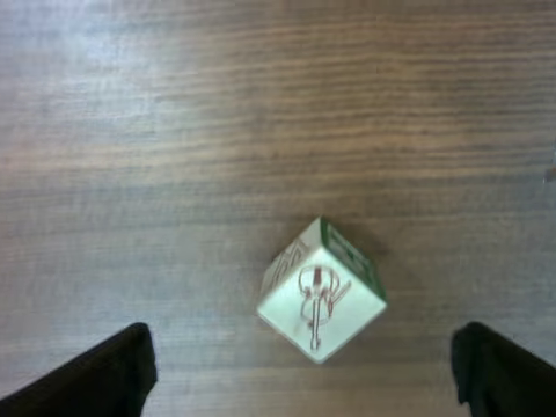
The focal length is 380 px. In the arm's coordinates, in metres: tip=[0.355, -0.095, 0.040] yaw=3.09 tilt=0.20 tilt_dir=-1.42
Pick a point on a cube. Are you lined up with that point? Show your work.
Cube: pixel (323, 297)
Going straight down, the gripper lands at: (310, 302)
Offset right in the picture ≈ 0.005 m
Offset up in the picture ≈ 0.002 m
Picture right, in the arm's axes = (cos(yaw), sin(yaw)) = (cos(3.09), sin(3.09)) = (-0.999, 0.052)
Picture up, in the arm's axes = (-sin(yaw), cos(yaw)) = (-0.052, -0.999)
Move = offset right · picture right + offset up · picture up = 0.005 · (-0.999, 0.052) + 0.002 · (-0.052, -0.999) = (-0.005, -0.002) m
Goal = tip + move = (0.355, -0.095) + (-0.005, -0.002) = (0.350, -0.097) m
Distance to move = √((-0.005)² + (-0.002)²) = 0.005 m
Lined up (within 0.02 m)? 0.005 < 0.02, so yes
